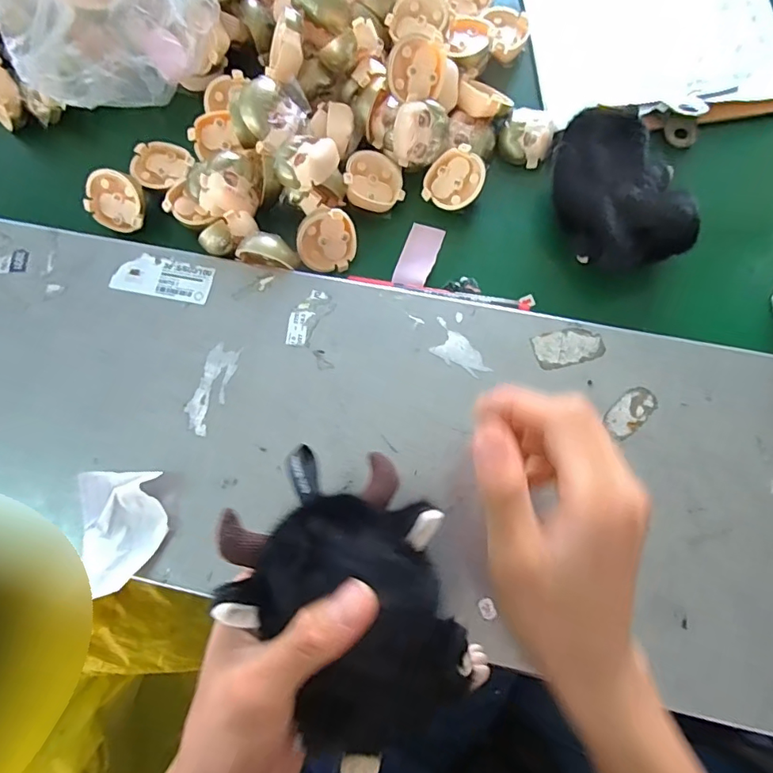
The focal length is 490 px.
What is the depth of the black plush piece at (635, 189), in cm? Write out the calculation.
Edges: (619, 107), (619, 272)
True size ≈ 12.7 cm
Apparent size = 272 - 107 = 165 px
Distance = focal length * true size / apparent size = 490 * 12.7 / 165 = 37.7 cm
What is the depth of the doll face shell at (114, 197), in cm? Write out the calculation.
Edges: (114, 170), (114, 232)
True size ≈ 5.2 cm
Apparent size = 232 - 170 = 62 px
Distance = focal length * true size / apparent size = 490 * 5.2 / 62 = 41.1 cm
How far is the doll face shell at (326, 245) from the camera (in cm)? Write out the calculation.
Edges: (326, 208), (326, 273)
True size ≈ 5.3 cm
Apparent size = 273 - 208 = 65 px
Distance = focal length * true size / apparent size = 490 * 5.3 / 65 = 40.0 cm
